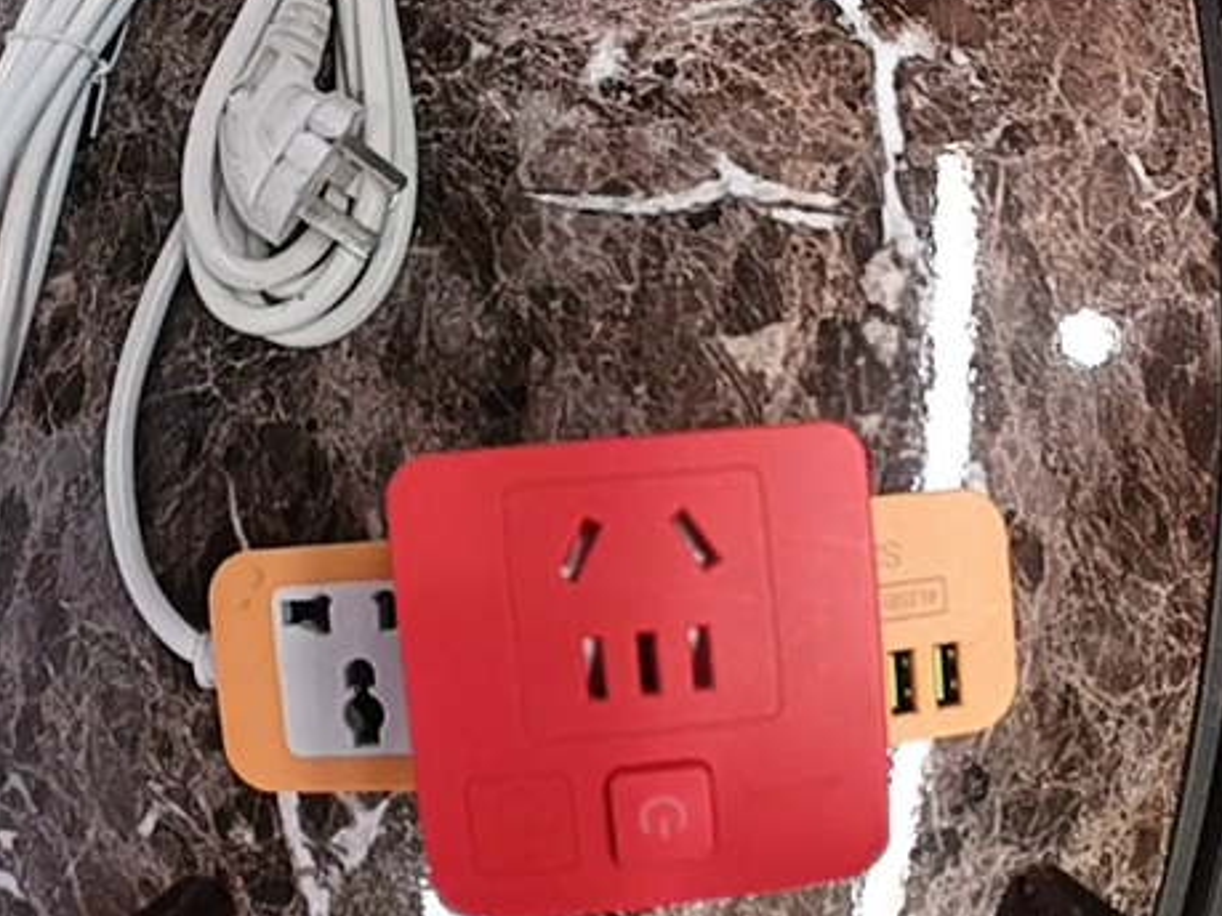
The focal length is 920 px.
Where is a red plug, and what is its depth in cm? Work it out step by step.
Pixel: (640, 621)
Endpoints: (409, 691), (878, 655)
Size in the image = sqrt((878 - 409)^2 + (691 - 655)^2) = 470 px
Physical size ≈ 5.7 cm
Distance = focal length * physical size / size in the image = 920 * 5.7 / 470 = 11.2 cm
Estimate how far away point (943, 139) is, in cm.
20.6
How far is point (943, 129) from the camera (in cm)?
20.6
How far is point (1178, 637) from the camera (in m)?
0.195
